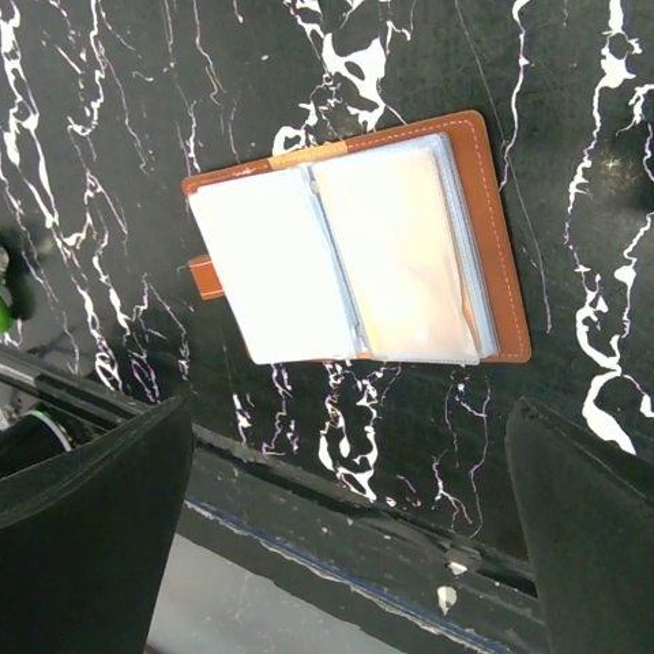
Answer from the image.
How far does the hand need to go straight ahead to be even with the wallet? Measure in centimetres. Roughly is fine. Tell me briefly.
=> About 11 cm along the axis.
